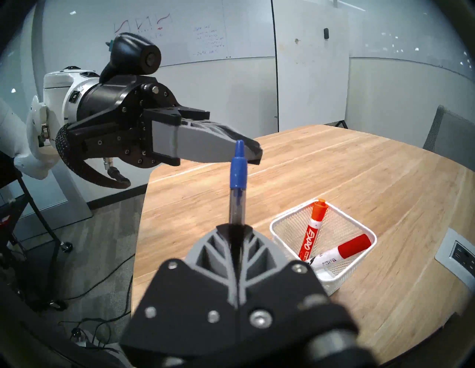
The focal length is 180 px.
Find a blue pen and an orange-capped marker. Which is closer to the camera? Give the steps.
Blue pen: at (237, 185), depth ≈ 11.2 cm
Orange-capped marker: at (314, 226), depth ≈ 23.9 cm
Comparison: 11.2 < 23.9
Answer: blue pen
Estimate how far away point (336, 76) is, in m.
2.156
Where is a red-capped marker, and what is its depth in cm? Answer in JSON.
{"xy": [346, 249], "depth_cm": 19.5}
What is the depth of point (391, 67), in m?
1.757
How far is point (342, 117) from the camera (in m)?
2.525
